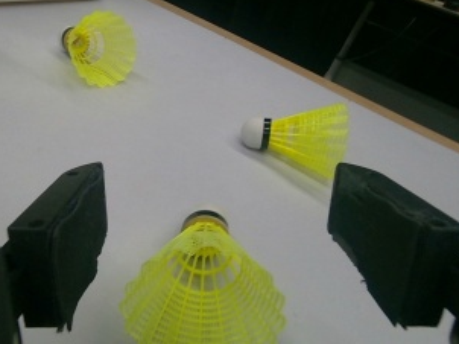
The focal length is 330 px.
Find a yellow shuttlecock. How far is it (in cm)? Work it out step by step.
Location: (98, 43)
Endpoints: (73, 64), (132, 33)
Span in pixels = sqrt((132 - 73)**2 + (64 - 33)**2) = 67 px
Real span ~ 6.1 cm
Depth = focal length * real span / span in pixels = 330 * 6.1 / 67 = 30.0 cm
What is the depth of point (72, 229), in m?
0.07
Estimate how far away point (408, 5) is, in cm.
100.9
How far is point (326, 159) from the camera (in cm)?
25.6
